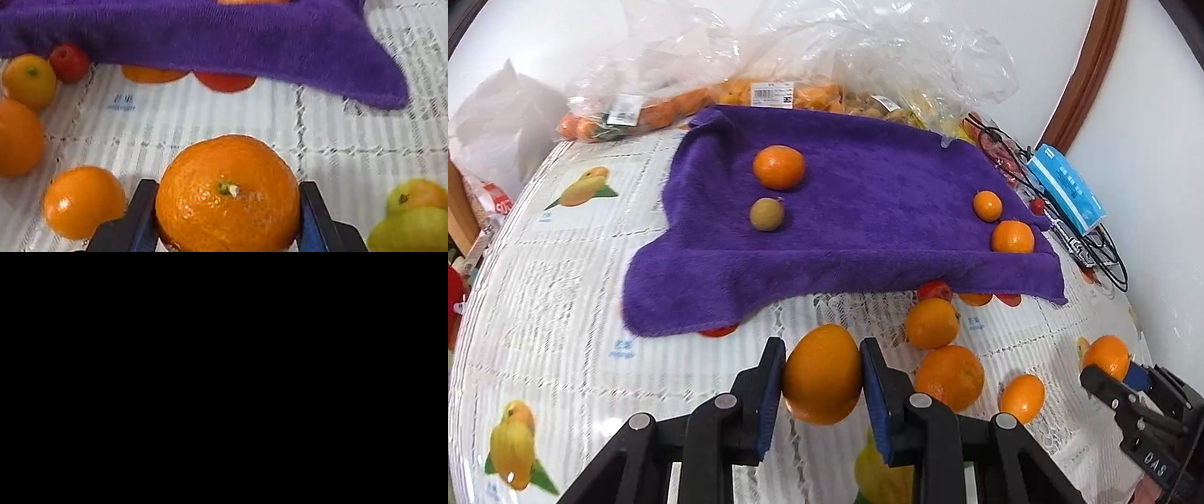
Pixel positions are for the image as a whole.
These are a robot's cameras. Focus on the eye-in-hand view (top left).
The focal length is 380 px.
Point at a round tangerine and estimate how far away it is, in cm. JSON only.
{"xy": [228, 205], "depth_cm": 9.4}
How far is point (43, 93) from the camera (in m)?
0.192
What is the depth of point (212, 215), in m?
0.094
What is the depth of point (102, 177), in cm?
15.0
